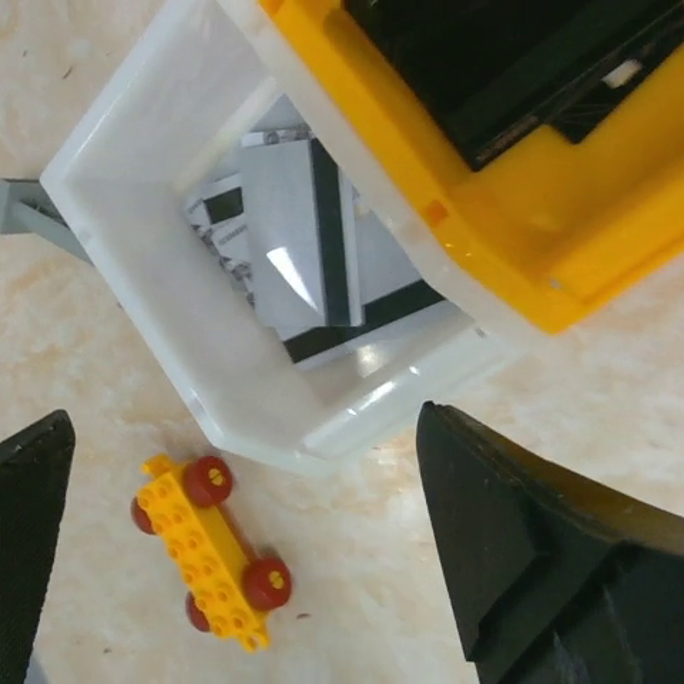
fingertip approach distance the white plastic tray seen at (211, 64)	17 centimetres
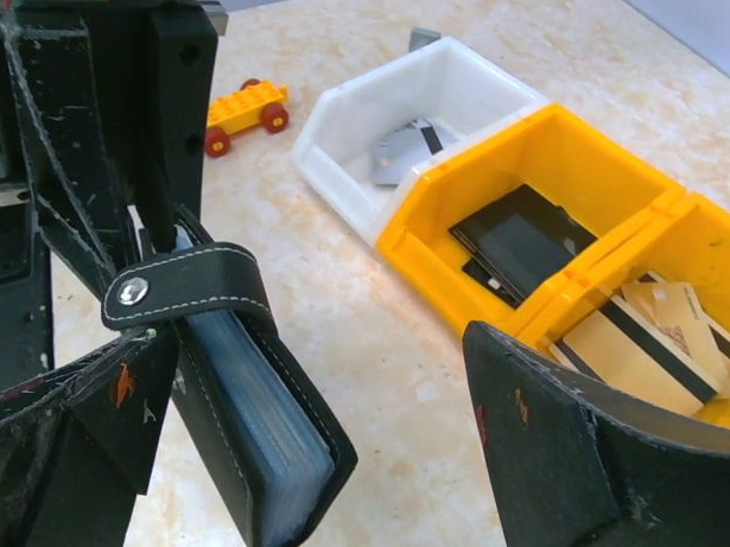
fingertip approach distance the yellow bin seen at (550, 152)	26 centimetres
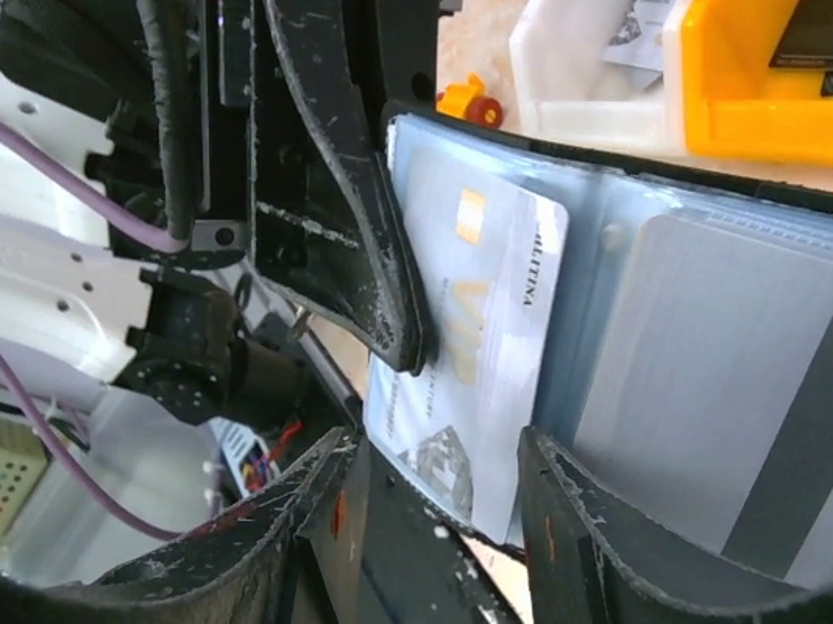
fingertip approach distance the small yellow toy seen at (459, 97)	40 centimetres
